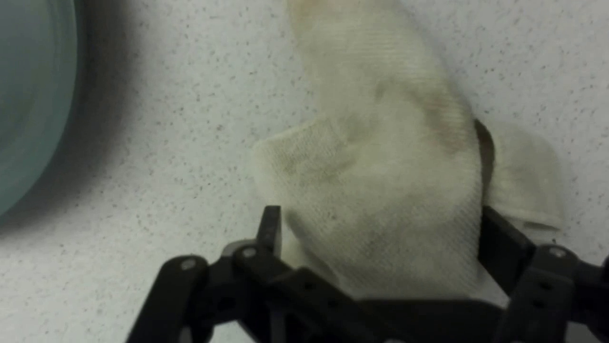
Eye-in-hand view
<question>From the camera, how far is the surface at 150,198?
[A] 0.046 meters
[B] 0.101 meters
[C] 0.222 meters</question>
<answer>[C]</answer>
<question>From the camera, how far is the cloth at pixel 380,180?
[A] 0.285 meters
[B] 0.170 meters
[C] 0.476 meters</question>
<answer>[B]</answer>
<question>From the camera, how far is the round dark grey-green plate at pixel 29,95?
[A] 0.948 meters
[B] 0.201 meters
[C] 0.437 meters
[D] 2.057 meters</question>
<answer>[B]</answer>
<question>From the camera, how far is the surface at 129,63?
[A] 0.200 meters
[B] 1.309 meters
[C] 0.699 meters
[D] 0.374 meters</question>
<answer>[A]</answer>
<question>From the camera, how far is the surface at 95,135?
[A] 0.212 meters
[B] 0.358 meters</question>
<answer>[A]</answer>
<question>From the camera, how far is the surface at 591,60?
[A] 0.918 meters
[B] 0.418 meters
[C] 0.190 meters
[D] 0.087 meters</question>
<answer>[C]</answer>
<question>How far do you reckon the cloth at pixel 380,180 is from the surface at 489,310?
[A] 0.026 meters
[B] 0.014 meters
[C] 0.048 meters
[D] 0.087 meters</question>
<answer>[D]</answer>
